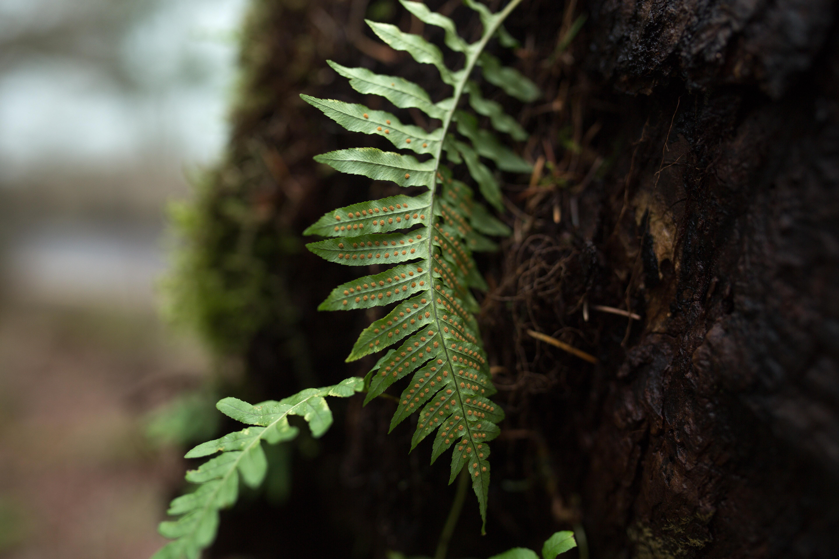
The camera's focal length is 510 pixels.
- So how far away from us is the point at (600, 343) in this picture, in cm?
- 13.6 centimetres
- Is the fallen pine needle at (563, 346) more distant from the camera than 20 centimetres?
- no
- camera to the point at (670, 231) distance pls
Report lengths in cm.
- 11.7 centimetres
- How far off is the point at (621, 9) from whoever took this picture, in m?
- 0.123 metres
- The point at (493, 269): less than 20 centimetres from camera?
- yes
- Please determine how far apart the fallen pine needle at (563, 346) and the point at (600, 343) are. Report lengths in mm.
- 10 millimetres
